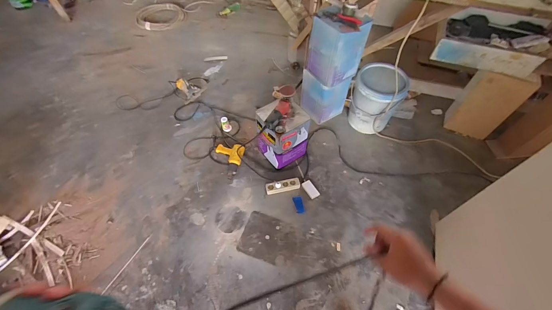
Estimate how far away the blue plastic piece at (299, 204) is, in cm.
149.2
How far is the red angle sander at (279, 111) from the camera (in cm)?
141.8
